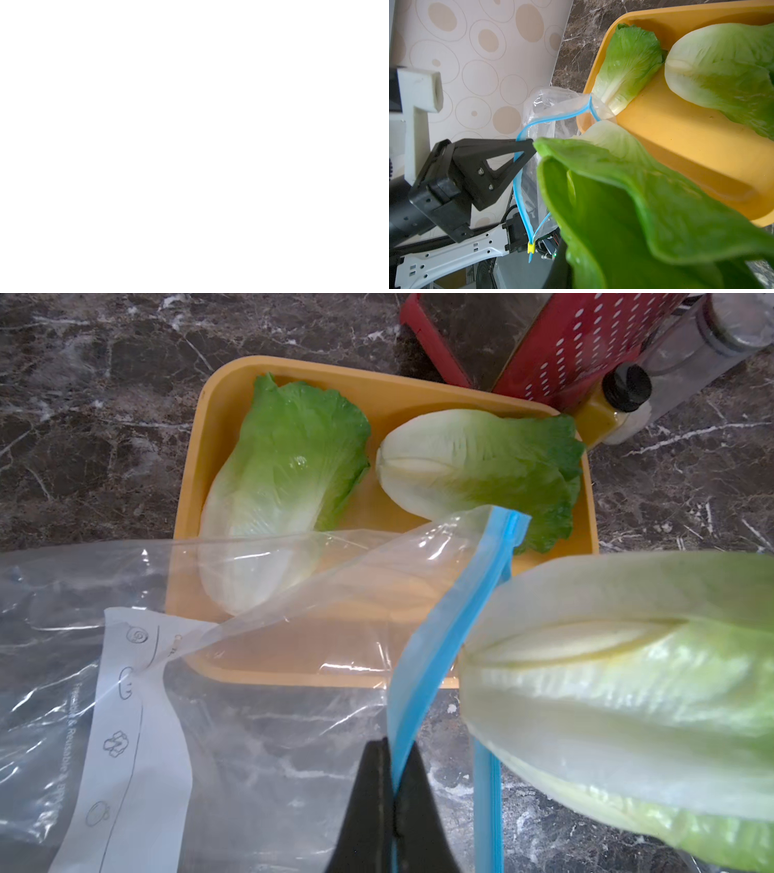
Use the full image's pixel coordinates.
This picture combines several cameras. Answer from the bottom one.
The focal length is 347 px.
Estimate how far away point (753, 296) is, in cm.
30.5
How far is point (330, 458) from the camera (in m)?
0.268
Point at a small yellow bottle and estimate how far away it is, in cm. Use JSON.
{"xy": [615, 405], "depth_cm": 32.8}
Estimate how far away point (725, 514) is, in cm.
45.3
